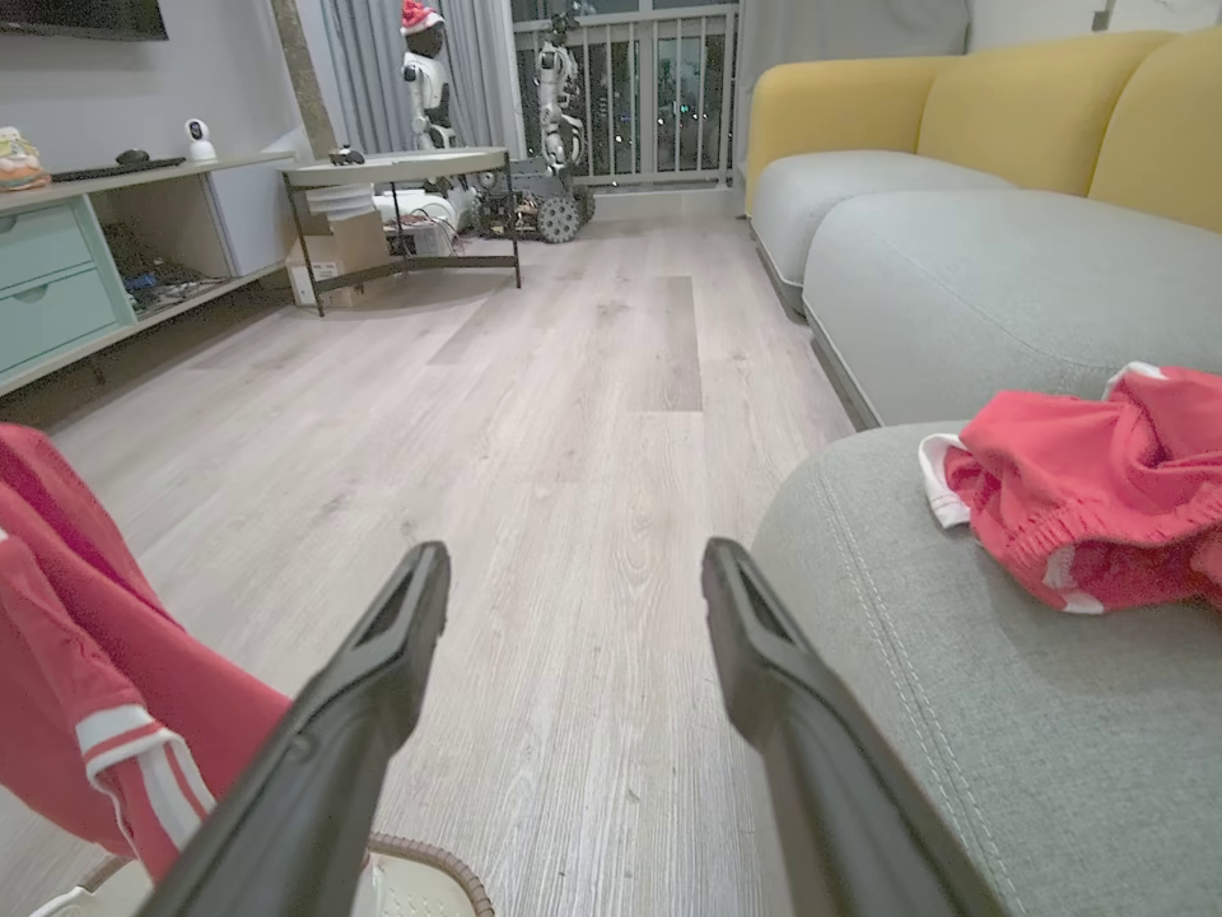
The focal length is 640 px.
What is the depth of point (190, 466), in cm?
134.1
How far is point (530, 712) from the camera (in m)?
0.727
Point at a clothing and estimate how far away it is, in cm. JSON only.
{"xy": [1157, 494], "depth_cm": 26.8}
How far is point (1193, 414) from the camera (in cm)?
28.8
